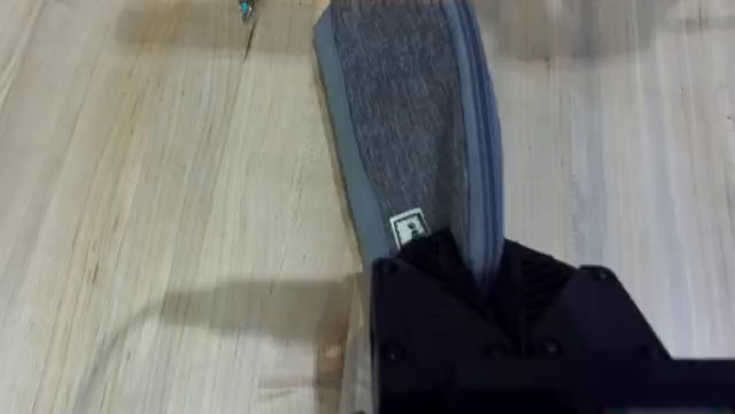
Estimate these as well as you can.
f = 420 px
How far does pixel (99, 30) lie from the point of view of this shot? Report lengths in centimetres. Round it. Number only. 28
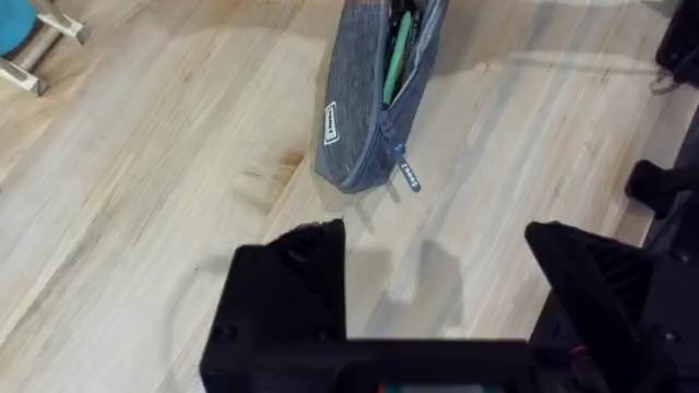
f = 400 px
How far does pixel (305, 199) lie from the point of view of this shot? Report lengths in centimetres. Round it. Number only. 40
